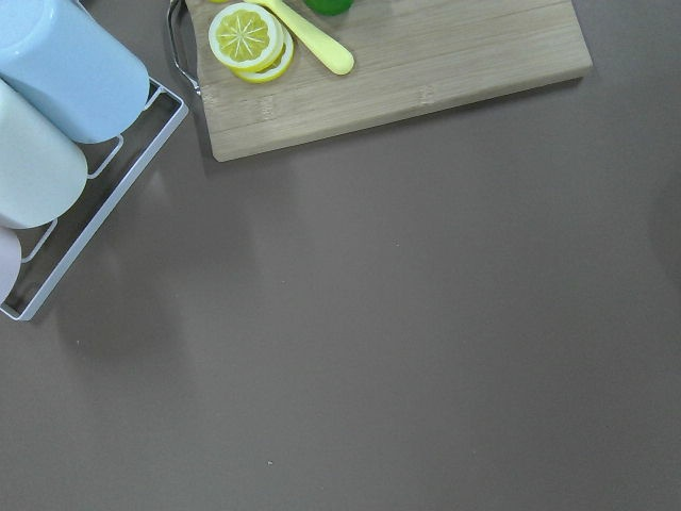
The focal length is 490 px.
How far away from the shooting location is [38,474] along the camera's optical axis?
39.6 cm

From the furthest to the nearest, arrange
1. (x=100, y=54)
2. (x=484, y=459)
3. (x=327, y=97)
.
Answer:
1. (x=327, y=97)
2. (x=484, y=459)
3. (x=100, y=54)

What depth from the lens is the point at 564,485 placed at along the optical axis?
0.381m

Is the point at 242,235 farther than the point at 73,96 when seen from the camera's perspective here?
Yes

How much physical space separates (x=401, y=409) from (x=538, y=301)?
14.2 cm

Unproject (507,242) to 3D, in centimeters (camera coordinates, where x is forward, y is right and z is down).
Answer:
(41.2, 13.8, -1.4)

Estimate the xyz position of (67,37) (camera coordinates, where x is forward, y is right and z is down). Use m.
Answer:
(0.290, -0.161, -0.130)

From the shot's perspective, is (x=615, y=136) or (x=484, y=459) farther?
(x=615, y=136)

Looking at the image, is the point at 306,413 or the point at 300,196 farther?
the point at 300,196

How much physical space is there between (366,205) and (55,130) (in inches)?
9.20

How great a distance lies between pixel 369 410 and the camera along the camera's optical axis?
395 millimetres

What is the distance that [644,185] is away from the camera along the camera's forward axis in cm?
41.5

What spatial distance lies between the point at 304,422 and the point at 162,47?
1.161ft

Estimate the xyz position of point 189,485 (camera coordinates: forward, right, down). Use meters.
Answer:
(0.391, -0.119, 0.180)

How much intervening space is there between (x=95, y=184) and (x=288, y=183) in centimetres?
16.8

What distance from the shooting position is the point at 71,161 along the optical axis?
0.337 metres

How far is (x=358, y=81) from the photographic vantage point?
42.1 centimetres

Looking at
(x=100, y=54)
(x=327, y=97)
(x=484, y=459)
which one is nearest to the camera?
(x=100, y=54)

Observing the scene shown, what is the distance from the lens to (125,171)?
430mm

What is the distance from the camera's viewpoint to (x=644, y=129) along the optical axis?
423 millimetres

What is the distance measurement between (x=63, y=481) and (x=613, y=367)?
1.472 ft

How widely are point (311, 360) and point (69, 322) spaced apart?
0.674ft

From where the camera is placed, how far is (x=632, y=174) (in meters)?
0.417
